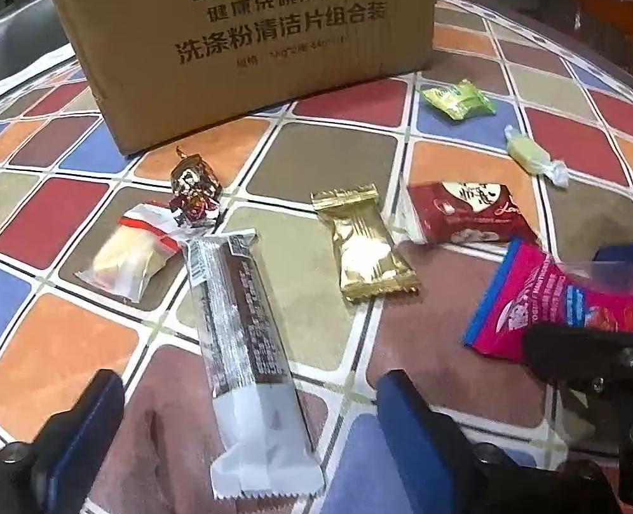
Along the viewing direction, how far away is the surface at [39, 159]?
~236 millimetres
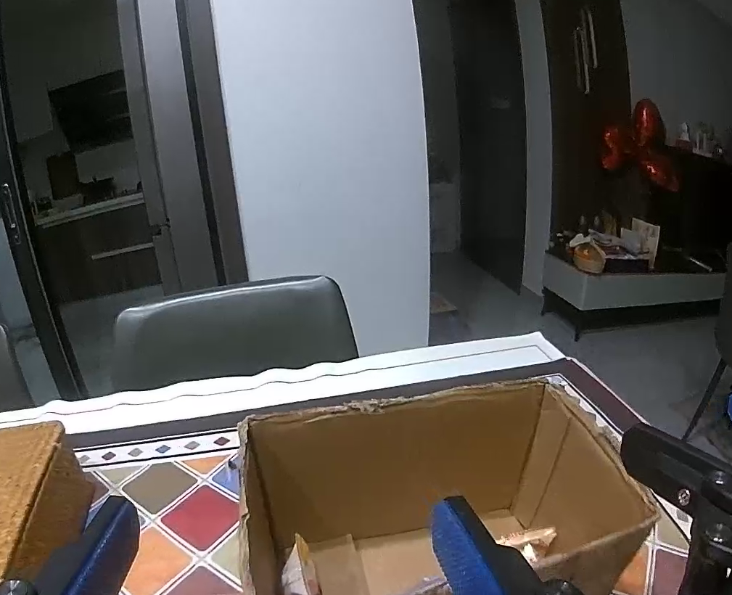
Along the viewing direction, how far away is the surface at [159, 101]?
~1244 millimetres
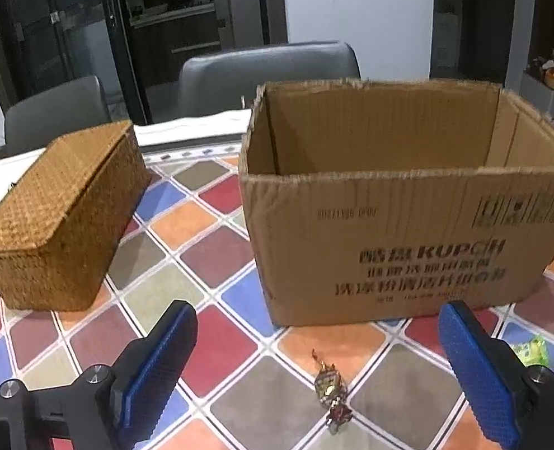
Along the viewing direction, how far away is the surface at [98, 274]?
~337 millimetres
